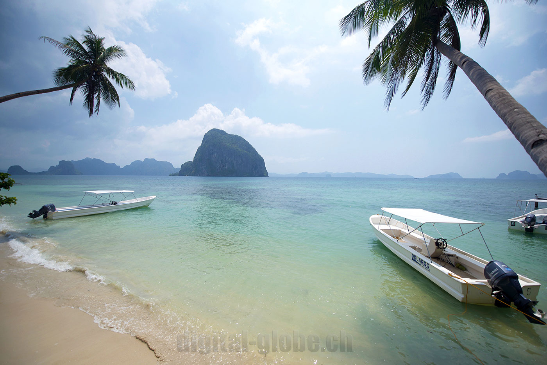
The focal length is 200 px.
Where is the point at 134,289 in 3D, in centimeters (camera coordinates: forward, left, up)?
(562, 383, -294)

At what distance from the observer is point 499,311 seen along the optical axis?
209 inches

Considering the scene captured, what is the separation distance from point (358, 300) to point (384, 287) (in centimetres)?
137

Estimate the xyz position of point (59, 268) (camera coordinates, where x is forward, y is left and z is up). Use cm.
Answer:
(662, 695, -281)

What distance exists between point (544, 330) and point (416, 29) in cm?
834

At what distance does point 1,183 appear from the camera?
770 cm

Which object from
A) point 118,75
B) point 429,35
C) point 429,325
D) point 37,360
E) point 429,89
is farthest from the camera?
point 118,75

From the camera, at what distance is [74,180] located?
78438 mm

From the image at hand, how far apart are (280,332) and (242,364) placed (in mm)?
1070

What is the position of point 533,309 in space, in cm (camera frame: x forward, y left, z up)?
(476, -607, -298)

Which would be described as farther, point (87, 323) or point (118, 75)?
point (118, 75)

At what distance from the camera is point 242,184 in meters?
64.9

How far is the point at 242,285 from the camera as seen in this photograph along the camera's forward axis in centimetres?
609

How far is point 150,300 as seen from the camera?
5113mm

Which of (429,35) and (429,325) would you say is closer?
(429,325)

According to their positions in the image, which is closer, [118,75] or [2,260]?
[2,260]

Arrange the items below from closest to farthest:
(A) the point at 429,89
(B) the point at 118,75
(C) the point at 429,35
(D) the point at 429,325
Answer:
(D) the point at 429,325
(C) the point at 429,35
(A) the point at 429,89
(B) the point at 118,75

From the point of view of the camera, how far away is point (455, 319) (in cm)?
498

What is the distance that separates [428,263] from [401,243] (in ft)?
7.78

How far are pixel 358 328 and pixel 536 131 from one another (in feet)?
15.7

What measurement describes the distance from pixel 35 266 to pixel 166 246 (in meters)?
3.95

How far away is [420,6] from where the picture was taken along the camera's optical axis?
5.60m

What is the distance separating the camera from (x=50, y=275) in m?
6.13
